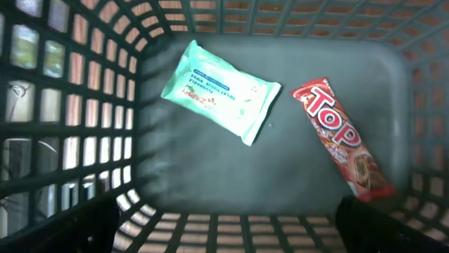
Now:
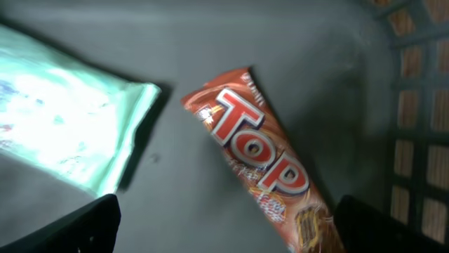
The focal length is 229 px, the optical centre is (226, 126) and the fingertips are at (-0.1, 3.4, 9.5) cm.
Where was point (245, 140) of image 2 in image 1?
[325, 113]
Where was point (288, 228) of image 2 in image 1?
[349, 166]
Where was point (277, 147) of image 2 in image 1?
[343, 118]
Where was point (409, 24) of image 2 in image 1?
[415, 56]
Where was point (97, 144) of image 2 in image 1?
[249, 112]
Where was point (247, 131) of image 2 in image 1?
[326, 108]
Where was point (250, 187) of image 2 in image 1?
[326, 142]
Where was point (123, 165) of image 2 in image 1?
[259, 125]
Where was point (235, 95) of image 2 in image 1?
[320, 89]
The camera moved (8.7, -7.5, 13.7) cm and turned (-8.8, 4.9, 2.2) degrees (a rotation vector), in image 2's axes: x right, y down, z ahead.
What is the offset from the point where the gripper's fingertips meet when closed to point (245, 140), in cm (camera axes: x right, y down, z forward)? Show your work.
Match in image 1: (325, 113)
Lens distortion: small
Without the rotation = (325, 113) rotated by (8.8, -4.9, -2.2) degrees = (303, 75)
Disparity in y = 75 - 140 = -65 px
Pixels from centre = 75 - 126 = -51 px
Depth = (focal length * move down - pixels from centre * move ahead) / disparity = (229 * (-7.5) - (-51) * 13.7) / (-65) = (-1717.5 - (-698.7)) / (-65) = -1018.8 / (-65) = 15.7 cm
Right of the camera = (x - centre x) * depth / focal length = (245 - 226) * 15.7 / 229 = 1.3 cm
Down from the camera = (y - centre y) * depth / focal length = (140 - 126) * 15.7 / 229 = 1.0 cm
Offset = (right, down, depth) - fingertips = (1.3, 1.0, 15.7) - (-0.1, 3.4, 9.5) = (1.4, -2.4, 6.2) cm
Is that point where the fingertips would close? no
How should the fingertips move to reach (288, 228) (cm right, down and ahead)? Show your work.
Match in image 1: (349, 166)
Lens distortion: small
Without the rotation = (349, 166) rotated by (8.8, -4.9, -2.2) degrees = (324, 125)
Disparity in y = 125 - 228 = -103 px
Pixels from centre = 125 - 126 = -1 px
Depth = (focal length * move down - pixels from centre * move ahead) / disparity = (229 * (-7.5) - (-1) * 13.7) / (-103) = (-1717.5 - (-13.7)) / (-103) = -1703.8 / (-103) = 16.5 cm
Right of the camera = (x - centre x) * depth / focal length = (288 - 226) * 16.5 / 229 = 4.5 cm
Down from the camera = (y - centre y) * depth / focal length = (228 - 126) * 16.5 / 229 = 7.3 cm
Offset = (right, down, depth) - fingertips = (4.5, 7.3, 16.5) - (-0.1, 3.4, 9.5) = (4.6, 3.9, 7.0) cm
Is that point where the fingertips would close? no
